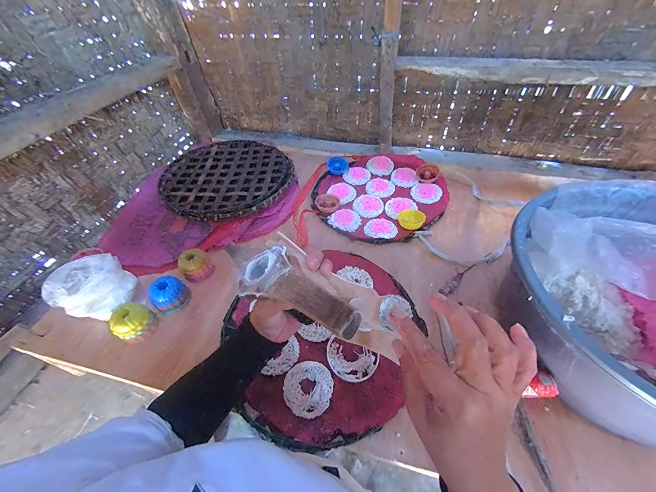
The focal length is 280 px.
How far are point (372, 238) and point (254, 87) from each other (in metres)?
0.741

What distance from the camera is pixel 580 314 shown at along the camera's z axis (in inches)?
17.46

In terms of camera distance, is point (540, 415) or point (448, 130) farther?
point (448, 130)

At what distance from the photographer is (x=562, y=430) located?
0.404 metres

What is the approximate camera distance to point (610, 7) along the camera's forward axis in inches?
26.33

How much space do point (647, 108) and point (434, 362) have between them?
104.4 centimetres

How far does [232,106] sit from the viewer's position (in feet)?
3.487

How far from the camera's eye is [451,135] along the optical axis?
94.8cm

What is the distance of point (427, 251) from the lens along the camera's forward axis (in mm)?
616

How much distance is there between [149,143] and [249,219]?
563mm

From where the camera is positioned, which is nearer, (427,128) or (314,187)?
(314,187)

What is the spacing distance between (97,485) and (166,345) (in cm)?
31.7

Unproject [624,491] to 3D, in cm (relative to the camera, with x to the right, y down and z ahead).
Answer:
(38.3, 31.7, 35.7)

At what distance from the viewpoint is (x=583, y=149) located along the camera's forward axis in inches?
33.41

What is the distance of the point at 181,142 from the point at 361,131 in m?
0.685

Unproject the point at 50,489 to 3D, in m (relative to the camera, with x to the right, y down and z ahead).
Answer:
(-0.198, 0.174, 0.198)

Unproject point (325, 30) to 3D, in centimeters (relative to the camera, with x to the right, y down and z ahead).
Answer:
(-0.8, -65.3, 83.6)

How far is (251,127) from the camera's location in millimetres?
1102

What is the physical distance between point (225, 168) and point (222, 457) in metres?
0.692

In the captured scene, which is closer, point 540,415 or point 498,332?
point 498,332

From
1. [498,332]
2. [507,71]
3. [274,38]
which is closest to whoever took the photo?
[498,332]

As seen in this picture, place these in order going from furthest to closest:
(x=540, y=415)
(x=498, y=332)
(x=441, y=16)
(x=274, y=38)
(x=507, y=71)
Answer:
(x=274, y=38)
(x=441, y=16)
(x=507, y=71)
(x=540, y=415)
(x=498, y=332)

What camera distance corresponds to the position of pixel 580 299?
43.8 centimetres
